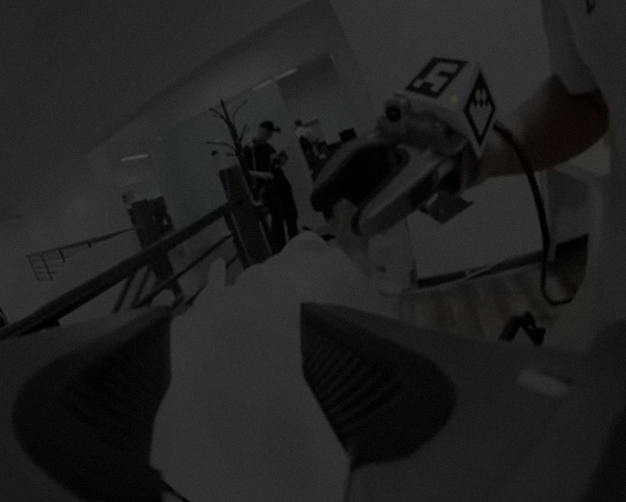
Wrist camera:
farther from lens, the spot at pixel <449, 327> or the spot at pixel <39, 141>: the spot at pixel <39, 141>
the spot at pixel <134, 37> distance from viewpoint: 4.7 ft
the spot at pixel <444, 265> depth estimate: 6.9 ft
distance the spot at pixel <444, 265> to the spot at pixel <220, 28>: 8.0 ft
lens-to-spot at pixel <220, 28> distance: 4.5 ft
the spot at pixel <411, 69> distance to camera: 4.5 ft
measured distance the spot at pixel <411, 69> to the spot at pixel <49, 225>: 19.7 ft
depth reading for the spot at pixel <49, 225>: 11.4 ft
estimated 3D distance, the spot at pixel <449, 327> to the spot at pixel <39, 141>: 17.1 ft
